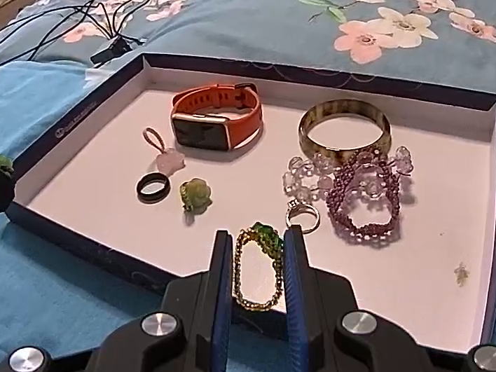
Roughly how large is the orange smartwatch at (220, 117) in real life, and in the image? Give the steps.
Real size ≈ 6.3 cm
Edge pixels: (170, 119), (262, 116)
Size in the image = sqrt((262 - 170)^2 + (119 - 116)^2) = 92 px
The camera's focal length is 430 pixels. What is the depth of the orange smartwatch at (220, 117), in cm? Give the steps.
Distance = focal length * real size / size in the image = 430 * 6.3 / 92 = 29.4 cm
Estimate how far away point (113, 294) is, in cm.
21.2
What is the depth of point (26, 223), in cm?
24.6
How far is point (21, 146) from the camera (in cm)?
32.8
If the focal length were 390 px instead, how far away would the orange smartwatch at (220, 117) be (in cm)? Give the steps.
Distance = focal length * real size / size in the image = 390 * 6.3 / 92 = 26.7 cm
